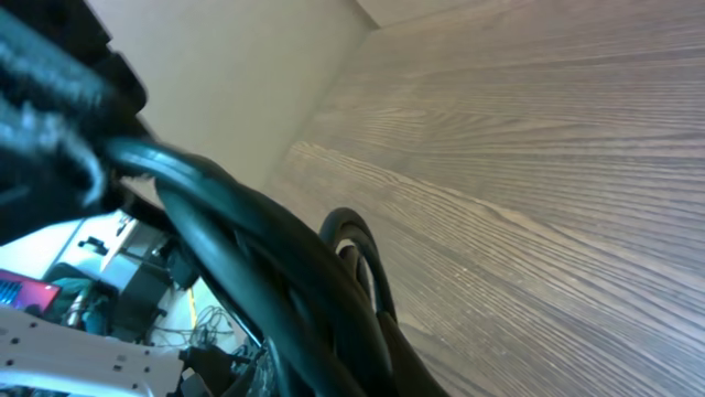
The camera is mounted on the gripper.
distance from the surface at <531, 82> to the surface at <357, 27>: 25.4 in
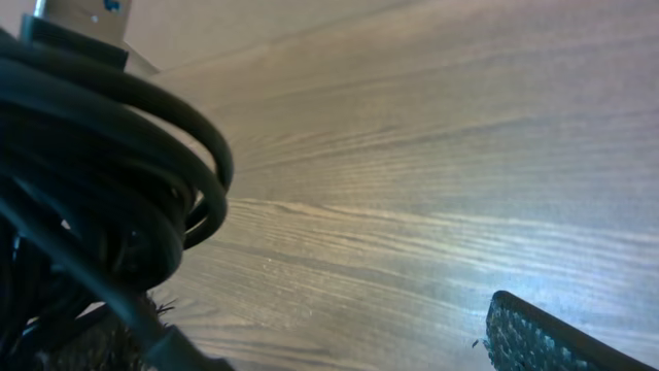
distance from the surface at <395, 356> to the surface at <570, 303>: 6.2 in
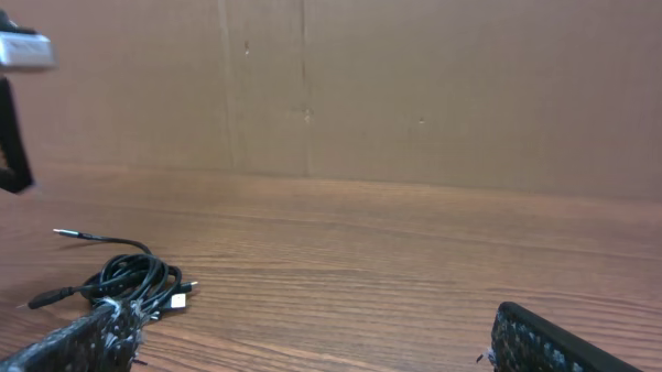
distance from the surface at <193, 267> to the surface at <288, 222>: 5.7 in
